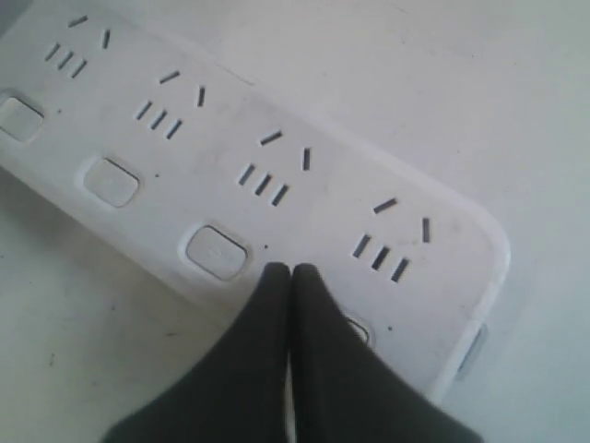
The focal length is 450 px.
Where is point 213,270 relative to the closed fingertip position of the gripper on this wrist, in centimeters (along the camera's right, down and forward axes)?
(-2.1, -1.3, 0.4)

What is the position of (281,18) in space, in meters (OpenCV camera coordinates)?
(-0.005, -0.070, 0.176)

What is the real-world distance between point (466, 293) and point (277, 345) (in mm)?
56

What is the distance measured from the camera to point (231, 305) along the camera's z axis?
0.401 feet

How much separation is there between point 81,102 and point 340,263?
92mm

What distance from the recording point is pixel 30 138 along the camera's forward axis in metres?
0.137

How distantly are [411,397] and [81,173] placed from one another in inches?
4.25

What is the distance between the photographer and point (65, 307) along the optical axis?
15.2 centimetres

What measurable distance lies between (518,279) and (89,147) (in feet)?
0.445

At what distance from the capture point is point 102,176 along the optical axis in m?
0.132

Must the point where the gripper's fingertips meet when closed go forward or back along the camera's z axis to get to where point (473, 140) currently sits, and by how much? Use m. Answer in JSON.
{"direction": "forward", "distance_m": 0.034}

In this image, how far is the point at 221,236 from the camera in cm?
12.6

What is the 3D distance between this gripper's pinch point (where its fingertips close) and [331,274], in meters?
0.016

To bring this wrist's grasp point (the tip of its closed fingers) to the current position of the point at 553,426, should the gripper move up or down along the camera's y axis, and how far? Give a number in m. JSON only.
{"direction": "down", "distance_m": 0.030}

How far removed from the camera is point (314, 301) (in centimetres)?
9.9

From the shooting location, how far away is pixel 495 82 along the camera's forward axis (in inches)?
6.21

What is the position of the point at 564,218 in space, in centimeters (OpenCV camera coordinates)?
(8.5, 0.5, 14.5)

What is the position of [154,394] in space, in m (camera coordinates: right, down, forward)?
(-0.043, 0.060, 0.142)

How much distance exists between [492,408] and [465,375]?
11 mm

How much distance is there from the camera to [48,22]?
5.80 inches

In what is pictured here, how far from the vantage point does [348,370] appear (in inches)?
3.15

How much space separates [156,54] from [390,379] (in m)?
0.116
